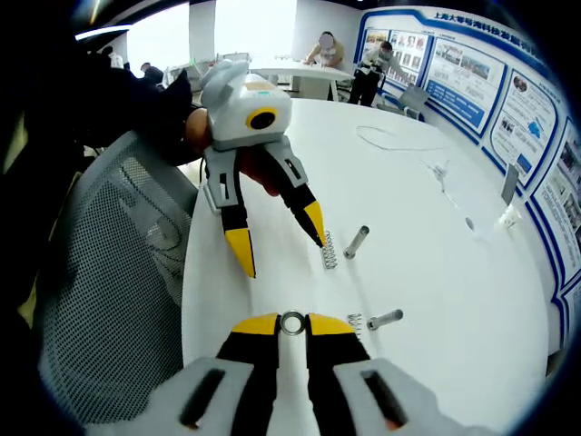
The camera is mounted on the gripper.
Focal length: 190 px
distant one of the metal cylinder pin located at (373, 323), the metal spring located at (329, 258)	The metal spring
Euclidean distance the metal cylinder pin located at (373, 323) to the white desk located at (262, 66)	2.46 metres
